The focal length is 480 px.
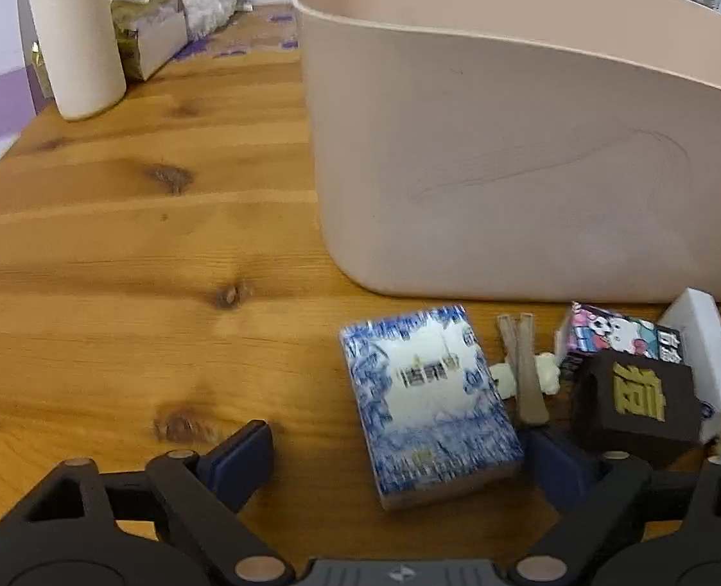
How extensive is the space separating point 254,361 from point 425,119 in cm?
11.5

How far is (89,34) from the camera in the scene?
0.979ft

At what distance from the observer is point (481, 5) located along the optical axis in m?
0.269

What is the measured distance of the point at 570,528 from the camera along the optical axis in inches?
2.61

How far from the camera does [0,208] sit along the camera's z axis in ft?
0.886

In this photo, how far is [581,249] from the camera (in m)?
0.168

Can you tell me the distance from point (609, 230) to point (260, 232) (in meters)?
0.164

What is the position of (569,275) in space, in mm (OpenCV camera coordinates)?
(84, -8, 182)

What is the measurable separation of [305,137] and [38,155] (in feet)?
0.741

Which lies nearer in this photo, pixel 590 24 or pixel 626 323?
pixel 626 323

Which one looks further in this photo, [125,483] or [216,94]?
[216,94]

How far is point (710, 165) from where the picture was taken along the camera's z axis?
128mm

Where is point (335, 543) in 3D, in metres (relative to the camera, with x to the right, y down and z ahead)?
(-0.010, 0.082, 0.142)

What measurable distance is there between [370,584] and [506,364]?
0.141 metres

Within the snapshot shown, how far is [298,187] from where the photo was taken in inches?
10.41

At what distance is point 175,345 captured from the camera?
0.195 m

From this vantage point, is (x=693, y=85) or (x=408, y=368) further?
(x=408, y=368)
